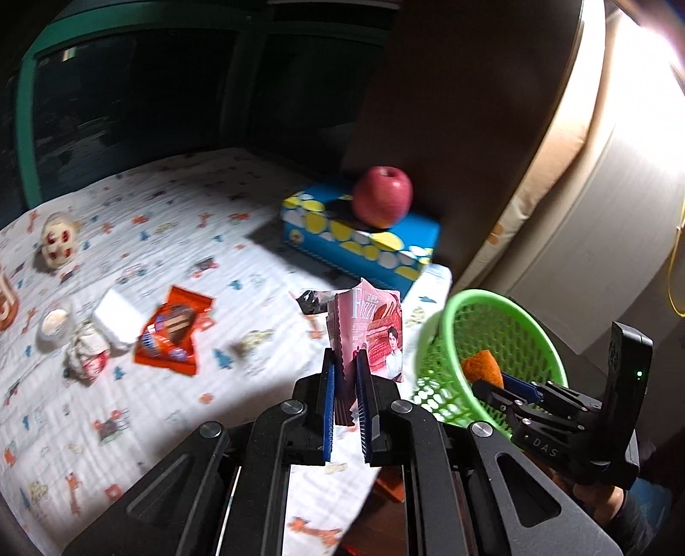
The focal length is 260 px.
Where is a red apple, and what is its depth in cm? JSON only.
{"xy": [382, 197], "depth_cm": 32.1}
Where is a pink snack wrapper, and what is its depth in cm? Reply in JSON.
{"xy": [373, 329], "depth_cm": 14.4}
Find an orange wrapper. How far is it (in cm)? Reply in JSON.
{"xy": [174, 332], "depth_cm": 25.0}
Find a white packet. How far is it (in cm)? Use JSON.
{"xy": [117, 314], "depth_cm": 20.7}
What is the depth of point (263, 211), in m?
0.486
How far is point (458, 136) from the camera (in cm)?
34.7
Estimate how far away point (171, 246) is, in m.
0.360
